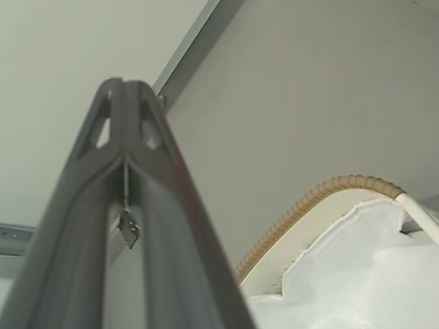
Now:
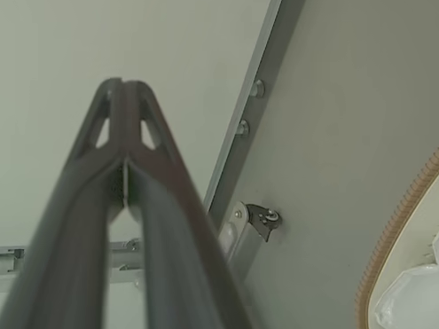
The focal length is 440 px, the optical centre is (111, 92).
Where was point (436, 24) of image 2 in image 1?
[330, 84]
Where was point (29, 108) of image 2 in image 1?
out of view
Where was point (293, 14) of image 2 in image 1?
[210, 43]
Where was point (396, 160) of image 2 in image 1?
[267, 196]
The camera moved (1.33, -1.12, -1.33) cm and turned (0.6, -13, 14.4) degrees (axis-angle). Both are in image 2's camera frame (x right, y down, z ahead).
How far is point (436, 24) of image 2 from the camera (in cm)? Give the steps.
Match in image 1: (330, 84)
Lens distortion: too large to triangulate
Depth ≈ 50.7 cm
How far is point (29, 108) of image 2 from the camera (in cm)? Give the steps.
Match in image 1: out of view, so can't triangulate
Depth ≈ 81.1 cm
